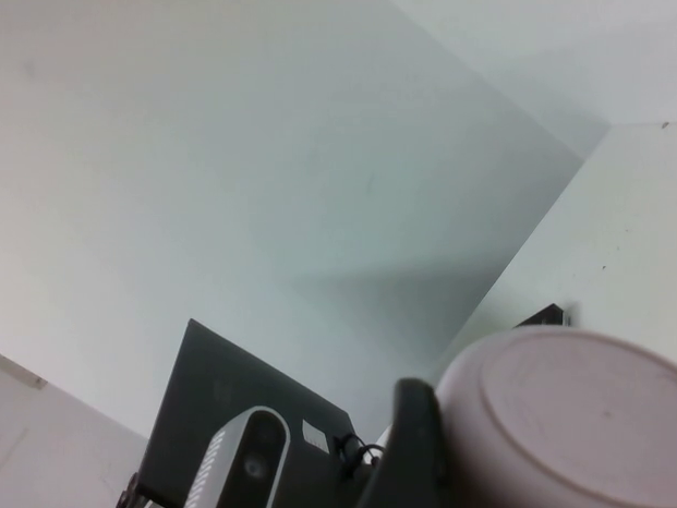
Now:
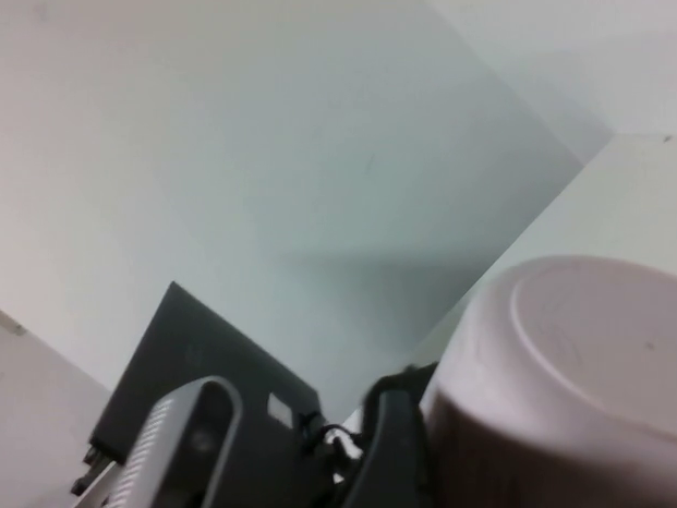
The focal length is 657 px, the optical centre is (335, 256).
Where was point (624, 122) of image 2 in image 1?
[620, 113]
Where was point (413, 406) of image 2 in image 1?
on the gripper
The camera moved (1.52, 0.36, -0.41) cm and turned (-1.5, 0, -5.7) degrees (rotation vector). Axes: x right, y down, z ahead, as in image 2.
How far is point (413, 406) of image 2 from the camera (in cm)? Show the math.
Match in image 1: it moves with the camera, so can't triangulate
Depth by eye ≈ 10.4 cm
